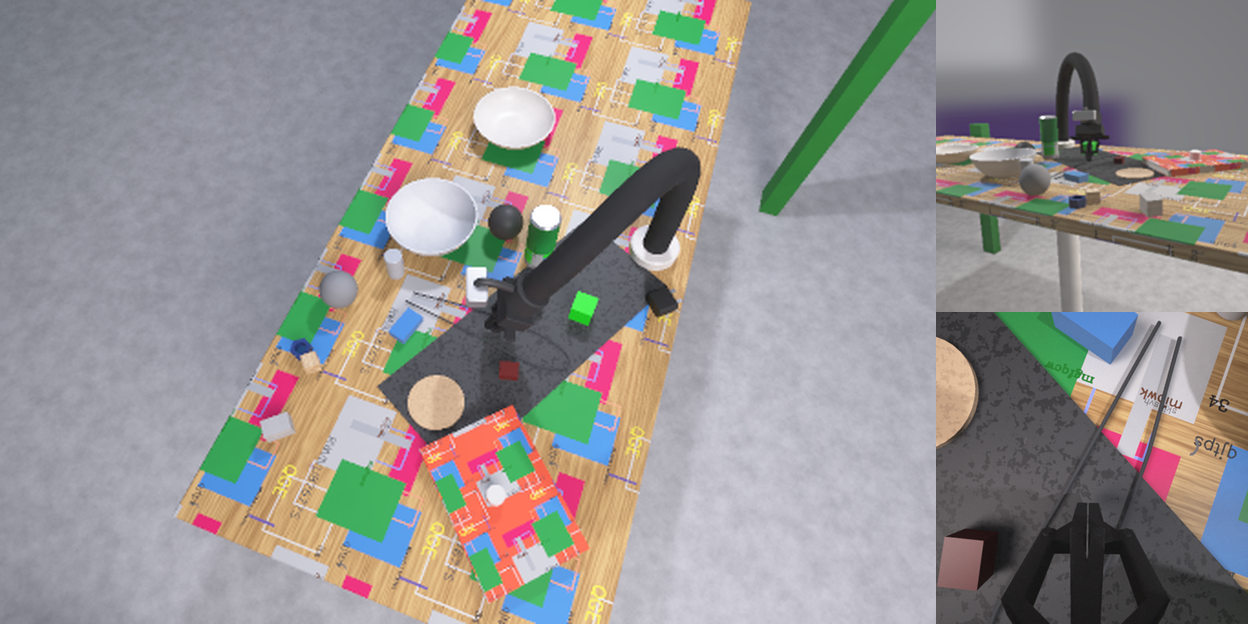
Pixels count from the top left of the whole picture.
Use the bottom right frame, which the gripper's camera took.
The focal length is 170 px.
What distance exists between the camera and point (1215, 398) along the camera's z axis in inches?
5.31

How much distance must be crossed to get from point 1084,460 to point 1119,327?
0.322ft

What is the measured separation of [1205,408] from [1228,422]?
0.069ft

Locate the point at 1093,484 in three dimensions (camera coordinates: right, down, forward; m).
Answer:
(0.001, 0.012, 0.129)

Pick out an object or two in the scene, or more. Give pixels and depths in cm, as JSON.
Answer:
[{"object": "block", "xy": [968, 559], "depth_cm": 10.8}]

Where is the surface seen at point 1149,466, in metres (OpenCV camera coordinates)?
(0.045, -0.001, 0.132)

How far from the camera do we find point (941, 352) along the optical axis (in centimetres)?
13.1

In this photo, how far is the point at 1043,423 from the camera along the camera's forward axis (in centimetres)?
13.2

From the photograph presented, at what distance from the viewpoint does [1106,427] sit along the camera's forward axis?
5.26 inches

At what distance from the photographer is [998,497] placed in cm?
12.9

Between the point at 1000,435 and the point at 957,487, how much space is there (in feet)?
0.170

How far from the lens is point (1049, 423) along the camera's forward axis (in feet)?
0.433

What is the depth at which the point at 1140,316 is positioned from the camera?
0.455 feet

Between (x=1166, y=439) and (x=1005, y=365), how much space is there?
141 mm

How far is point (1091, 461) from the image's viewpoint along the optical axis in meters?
0.130
